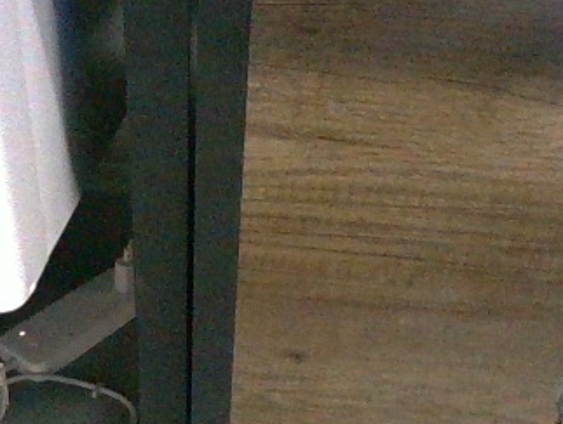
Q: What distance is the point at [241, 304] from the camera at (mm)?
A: About 473 mm
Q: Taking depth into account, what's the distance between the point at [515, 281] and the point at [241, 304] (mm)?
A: About 178 mm
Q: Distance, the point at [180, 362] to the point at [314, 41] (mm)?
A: About 256 mm
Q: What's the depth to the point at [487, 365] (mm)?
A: About 493 mm
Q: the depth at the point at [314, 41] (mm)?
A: About 379 mm
